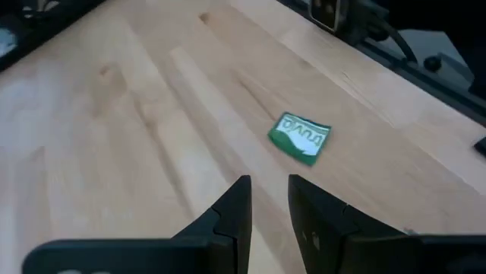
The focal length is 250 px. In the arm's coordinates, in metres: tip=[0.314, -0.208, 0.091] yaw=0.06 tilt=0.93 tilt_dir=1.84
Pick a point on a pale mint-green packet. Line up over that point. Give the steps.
Pale mint-green packet: at (298, 135)
Where the gripper would land: (292, 229)
Offset right in the image: about 0.013 m
Offset up in the image: about 0.080 m
Image right, in the arm's axes = (cos(yaw), sin(yaw)) = (cos(0.06), sin(0.06)) = (0.998, 0.060)
Image up, in the arm's axes = (-sin(yaw), cos(yaw)) = (-0.060, 0.998)
Move = offset right * image right + offset up * image up = 0.013 * (0.998, 0.060) + 0.080 * (-0.060, 0.998) = (0.008, 0.081) m
Target = tip + move = (0.314, -0.208) + (0.008, 0.081) = (0.322, -0.127) m
Length of the move = sqrt(0.008^2 + 0.081^2) = 0.081 m
Lined up before the move (within 0.02 m)? 0.081 >= 0.02, so no
